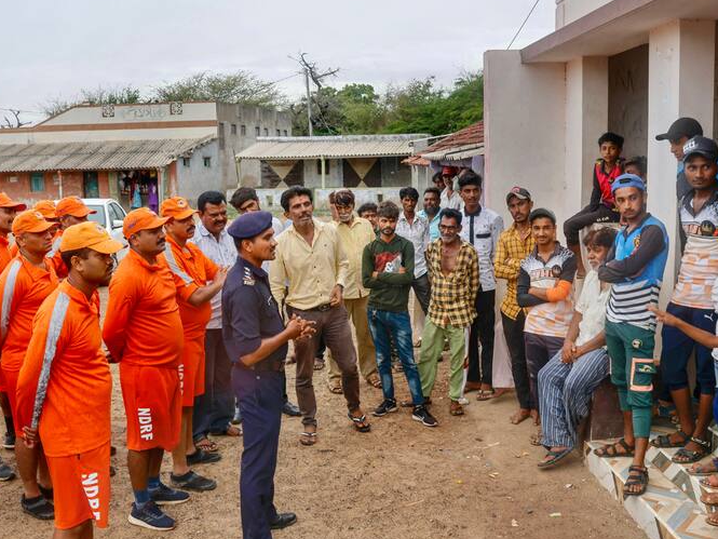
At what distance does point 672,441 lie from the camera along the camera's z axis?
4.86m

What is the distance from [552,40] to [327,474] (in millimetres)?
4368

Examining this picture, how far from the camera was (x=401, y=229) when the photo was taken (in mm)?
8306

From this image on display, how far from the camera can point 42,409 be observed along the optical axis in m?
3.57

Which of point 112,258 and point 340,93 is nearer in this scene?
point 112,258

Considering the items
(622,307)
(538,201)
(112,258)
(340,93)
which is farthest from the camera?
(340,93)

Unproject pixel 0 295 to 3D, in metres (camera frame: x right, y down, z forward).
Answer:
(-2.35, 0.17, 4.76)

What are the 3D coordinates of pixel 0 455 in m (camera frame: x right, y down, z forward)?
(-2.94, 1.52, 5.95)

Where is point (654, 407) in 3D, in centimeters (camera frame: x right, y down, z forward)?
(217, 101, 532)

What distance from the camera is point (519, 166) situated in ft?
24.5

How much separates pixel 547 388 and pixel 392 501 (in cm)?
146

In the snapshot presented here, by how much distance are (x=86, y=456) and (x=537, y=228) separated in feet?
12.4

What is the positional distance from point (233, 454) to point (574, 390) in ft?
9.00

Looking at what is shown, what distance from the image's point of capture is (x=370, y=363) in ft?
25.3

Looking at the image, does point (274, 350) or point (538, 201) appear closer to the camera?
point (274, 350)

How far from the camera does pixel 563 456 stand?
17.6 feet

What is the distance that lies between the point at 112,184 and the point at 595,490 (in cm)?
3122

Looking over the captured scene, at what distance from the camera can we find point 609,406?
532 cm

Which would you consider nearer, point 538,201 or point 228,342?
point 228,342

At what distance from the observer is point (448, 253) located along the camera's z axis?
651 cm

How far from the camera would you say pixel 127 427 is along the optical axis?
14.7 feet

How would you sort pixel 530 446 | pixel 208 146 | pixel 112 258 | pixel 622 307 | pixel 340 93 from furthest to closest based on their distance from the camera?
pixel 340 93 > pixel 208 146 > pixel 530 446 > pixel 622 307 > pixel 112 258

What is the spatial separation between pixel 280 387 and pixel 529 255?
2724mm
